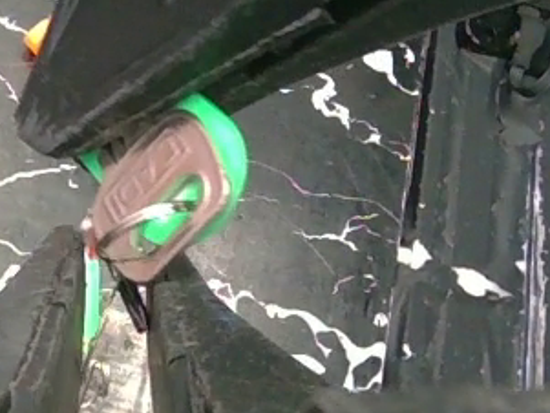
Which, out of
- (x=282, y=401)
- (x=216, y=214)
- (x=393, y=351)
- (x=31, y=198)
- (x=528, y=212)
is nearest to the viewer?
(x=282, y=401)

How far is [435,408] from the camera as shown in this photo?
36mm

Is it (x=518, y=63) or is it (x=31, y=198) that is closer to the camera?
(x=31, y=198)

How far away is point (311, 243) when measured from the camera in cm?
37.1

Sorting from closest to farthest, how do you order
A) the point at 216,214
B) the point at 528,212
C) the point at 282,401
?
1. the point at 282,401
2. the point at 216,214
3. the point at 528,212

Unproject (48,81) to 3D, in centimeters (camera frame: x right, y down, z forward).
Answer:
(-3.7, -2.0, 12.5)

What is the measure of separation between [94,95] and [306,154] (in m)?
0.271

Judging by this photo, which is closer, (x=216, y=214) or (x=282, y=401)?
(x=282, y=401)

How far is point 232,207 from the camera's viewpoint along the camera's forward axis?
111 mm

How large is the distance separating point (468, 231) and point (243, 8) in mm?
328

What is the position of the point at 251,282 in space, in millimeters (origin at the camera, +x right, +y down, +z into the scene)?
(-12, 33, 352)

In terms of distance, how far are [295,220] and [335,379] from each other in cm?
7.1

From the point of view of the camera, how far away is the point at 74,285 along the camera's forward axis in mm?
114

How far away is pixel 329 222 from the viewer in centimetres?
37.8

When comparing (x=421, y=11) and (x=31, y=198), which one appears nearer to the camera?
(x=421, y=11)

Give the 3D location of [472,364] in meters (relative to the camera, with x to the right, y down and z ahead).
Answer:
(0.087, 0.071, 0.388)

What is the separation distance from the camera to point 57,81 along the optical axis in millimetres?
123

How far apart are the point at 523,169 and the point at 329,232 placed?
123 mm

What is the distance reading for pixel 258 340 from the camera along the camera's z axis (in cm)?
9.5

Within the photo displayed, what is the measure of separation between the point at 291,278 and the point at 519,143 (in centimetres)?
15.9

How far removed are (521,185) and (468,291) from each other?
0.070 meters

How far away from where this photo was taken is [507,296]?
40.8 centimetres

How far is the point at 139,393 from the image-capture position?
1.036 ft
